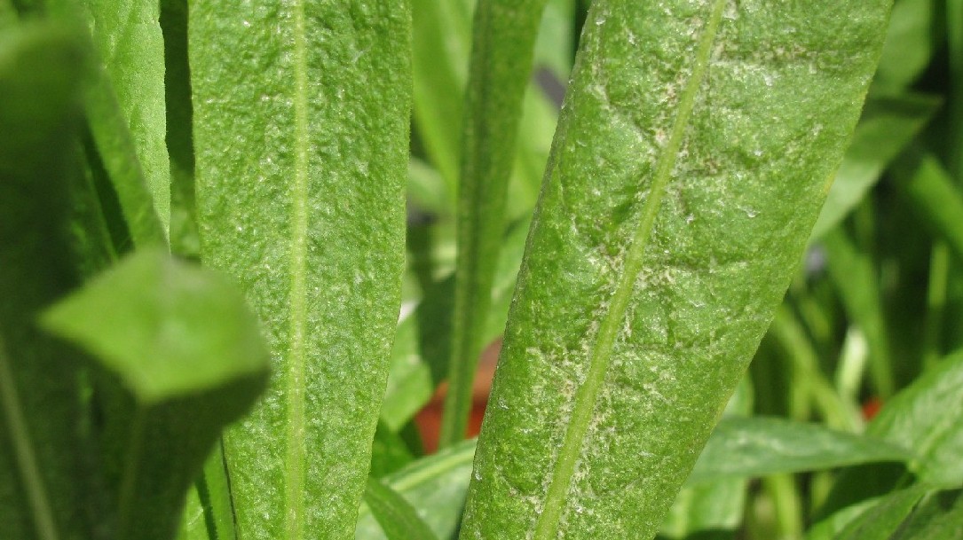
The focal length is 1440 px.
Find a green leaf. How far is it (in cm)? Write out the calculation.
Location: (783, 450)
Edges: (702, 451), (910, 453)
Size in the image = √((910 − 702)² + (453 − 451)²) = 208 px
Real size ≈ 3.2 cm
Depth = focal length × real size ÷ size in the image = 1440 × 3.2 ÷ 208 = 22.2 cm
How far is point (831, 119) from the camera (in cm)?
17.4
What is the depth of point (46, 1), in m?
0.164
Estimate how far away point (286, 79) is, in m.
0.182
